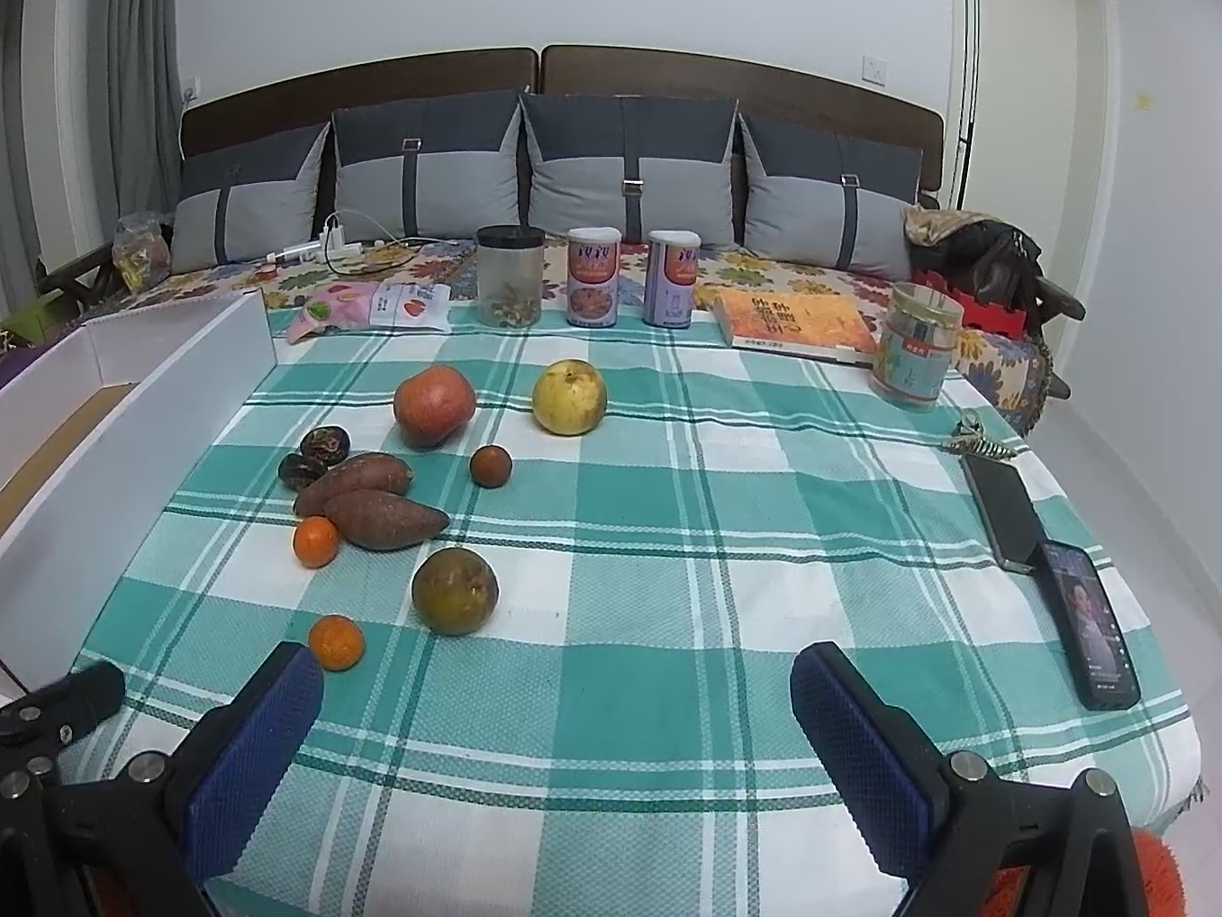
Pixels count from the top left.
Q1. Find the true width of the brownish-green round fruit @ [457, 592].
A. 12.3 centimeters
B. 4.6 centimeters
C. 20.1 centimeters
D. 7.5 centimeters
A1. B. 4.6 centimeters

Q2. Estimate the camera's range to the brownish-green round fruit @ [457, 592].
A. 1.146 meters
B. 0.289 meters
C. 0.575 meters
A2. B. 0.289 meters

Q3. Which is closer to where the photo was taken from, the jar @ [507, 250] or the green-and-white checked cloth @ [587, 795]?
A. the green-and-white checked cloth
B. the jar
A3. A. the green-and-white checked cloth

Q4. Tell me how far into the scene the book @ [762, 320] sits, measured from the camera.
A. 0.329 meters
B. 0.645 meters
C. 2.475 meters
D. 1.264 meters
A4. B. 0.645 meters

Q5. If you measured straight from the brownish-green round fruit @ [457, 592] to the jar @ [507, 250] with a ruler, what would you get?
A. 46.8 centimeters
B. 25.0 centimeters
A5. A. 46.8 centimeters

